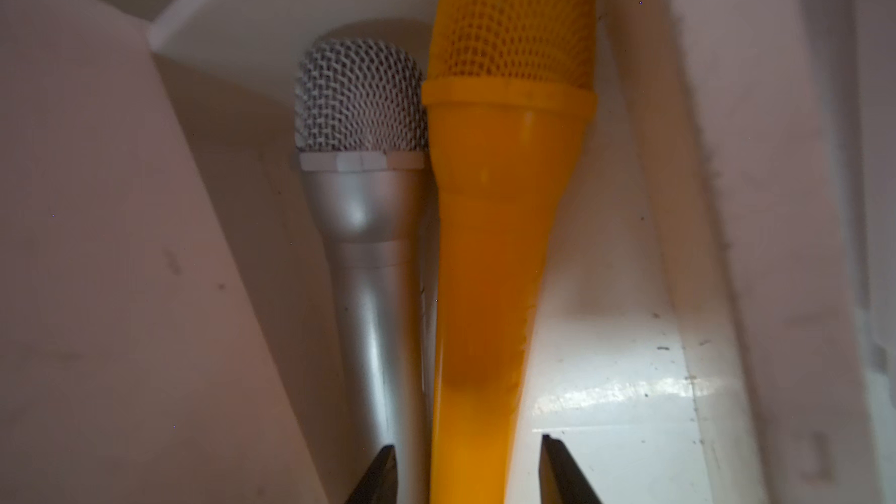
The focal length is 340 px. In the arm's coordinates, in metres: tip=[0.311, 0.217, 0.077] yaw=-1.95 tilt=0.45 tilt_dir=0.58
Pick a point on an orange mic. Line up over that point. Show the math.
Orange mic: pixel (486, 282)
Where the gripper would land: (501, 404)
Offset right in the picture ≈ -0.004 m
Offset up in the picture ≈ 0.043 m
Picture right, in the arm's axes = (cos(yaw), sin(yaw)) = (cos(-1.95), sin(-1.95)) = (-0.370, -0.929)
Picture up, in the arm's axes = (-sin(yaw), cos(yaw)) = (0.929, -0.370)
Move = offset right × picture right + offset up × picture up = -0.004 × (-0.370, -0.929) + 0.043 × (0.929, -0.370) = (0.041, -0.012) m
New position = tip + move = (0.311, 0.217) + (0.041, -0.012) = (0.352, 0.205) m
Length of the move = √(0.041² + (-0.012)²) = 0.043 m
Lined up before the move (within 0.02 m)? 0.043 ≥ 0.02, so no
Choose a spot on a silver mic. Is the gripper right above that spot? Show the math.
Silver mic: pixel (366, 282)
Where the gripper would land: (501, 404)
Offset right in the picture ≈ -0.048 m
Offset up in the picture ≈ 0.040 m
Picture right, in the arm's axes = (cos(yaw), sin(yaw)) = (cos(-1.95), sin(-1.95)) = (-0.370, -0.929)
Picture up, in the arm's axes = (-sin(yaw), cos(yaw)) = (0.929, -0.370)
Move = offset right × picture right + offset up × picture up = -0.048 × (-0.370, -0.929) + 0.040 × (0.929, -0.370) = (0.055, 0.030) m
New position = tip + move = (0.311, 0.217) + (0.055, 0.030) = (0.366, 0.247) m
Length of the move = √(0.055² + 0.030²) = 0.063 m
Lined up (within 0.02 m)? 0.063 ≥ 0.02, so no
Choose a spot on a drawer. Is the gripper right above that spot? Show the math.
Drawer: pixel (602, 386)
Where the gripper would land: (501, 404)
Offset right in the picture ≈ 0.034 m
Offset up in the picture ≈ -0.007 m (as if seen from straight overhead; perspective puts the point's pixel above the landing spot)
Picture right, in the arm's axes = (cos(yaw), sin(yaw)) = (cos(-1.95), sin(-1.95)) = (-0.370, -0.929)
Picture up, in the arm's axes = (-sin(yaw), cos(yaw)) = (0.929, -0.370)
Move = offset right × picture right + offset up × picture up = 0.034 × (-0.370, -0.929) + (-0.007) × (0.929, -0.370) = (-0.019, -0.029) m
New position = tip + move = (0.311, 0.217) + (-0.019, -0.029) = (0.292, 0.188) m
Length of the move = √((-0.019)² + (-0.029)²) = 0.035 m
Lined up (within 0.02 m)? 0.035 ≥ 0.02, so no
